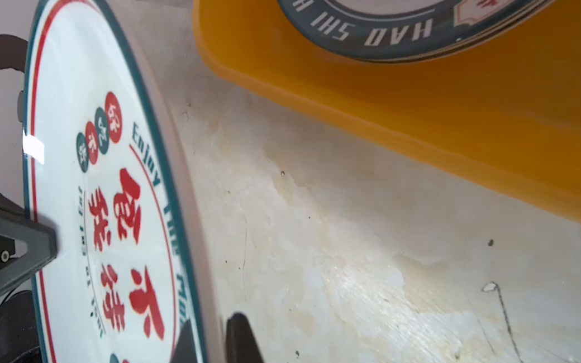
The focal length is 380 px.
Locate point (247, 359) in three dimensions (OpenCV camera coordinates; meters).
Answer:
(-0.010, 0.033, 0.081)

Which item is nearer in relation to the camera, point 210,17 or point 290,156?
point 210,17

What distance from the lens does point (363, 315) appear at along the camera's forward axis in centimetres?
27.1

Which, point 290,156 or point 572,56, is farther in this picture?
point 290,156

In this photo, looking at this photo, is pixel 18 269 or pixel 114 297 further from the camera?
pixel 18 269

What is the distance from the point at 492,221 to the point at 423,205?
0.109 ft

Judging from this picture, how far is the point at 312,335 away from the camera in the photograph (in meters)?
0.298

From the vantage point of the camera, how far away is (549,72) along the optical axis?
0.644 feet

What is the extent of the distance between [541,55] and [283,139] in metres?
0.164

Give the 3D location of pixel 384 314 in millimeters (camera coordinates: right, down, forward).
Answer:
(54, 74, 263)

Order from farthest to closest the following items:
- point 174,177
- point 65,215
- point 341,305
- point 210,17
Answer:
1. point 341,305
2. point 210,17
3. point 65,215
4. point 174,177

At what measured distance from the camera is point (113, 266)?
0.501 feet

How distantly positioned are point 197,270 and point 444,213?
0.195 m

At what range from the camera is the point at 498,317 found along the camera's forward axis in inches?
8.84

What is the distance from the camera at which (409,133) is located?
0.174m

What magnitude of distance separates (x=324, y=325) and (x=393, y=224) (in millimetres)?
88

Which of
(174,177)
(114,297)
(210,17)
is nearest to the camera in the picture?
(174,177)

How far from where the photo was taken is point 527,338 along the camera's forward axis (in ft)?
0.717

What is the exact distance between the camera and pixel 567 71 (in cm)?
19.3

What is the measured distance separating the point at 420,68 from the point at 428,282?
0.377ft

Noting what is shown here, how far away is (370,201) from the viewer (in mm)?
261

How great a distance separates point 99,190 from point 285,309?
197 mm

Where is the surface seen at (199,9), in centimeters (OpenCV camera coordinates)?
(-6.5, -11.6, 25.0)
